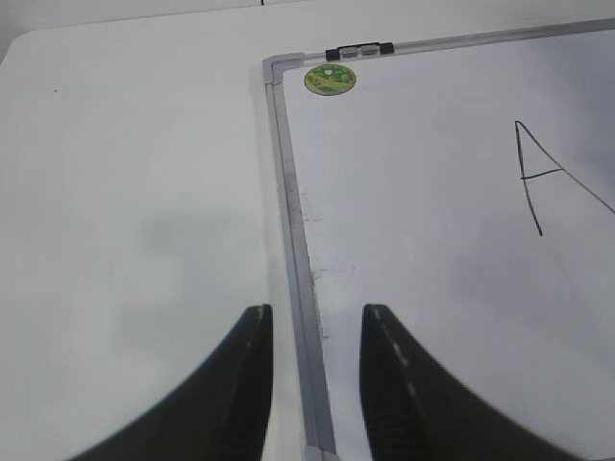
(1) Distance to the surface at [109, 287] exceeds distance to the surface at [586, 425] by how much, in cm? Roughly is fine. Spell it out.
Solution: nine centimetres
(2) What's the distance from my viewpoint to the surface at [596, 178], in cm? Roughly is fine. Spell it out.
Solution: forty-one centimetres
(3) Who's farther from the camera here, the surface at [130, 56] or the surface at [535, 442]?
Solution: the surface at [130, 56]
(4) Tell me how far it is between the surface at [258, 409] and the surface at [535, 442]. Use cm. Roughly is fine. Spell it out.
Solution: five centimetres
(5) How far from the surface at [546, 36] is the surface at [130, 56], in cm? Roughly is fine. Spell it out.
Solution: forty-nine centimetres
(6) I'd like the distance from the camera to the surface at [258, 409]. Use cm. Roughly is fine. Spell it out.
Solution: ten centimetres
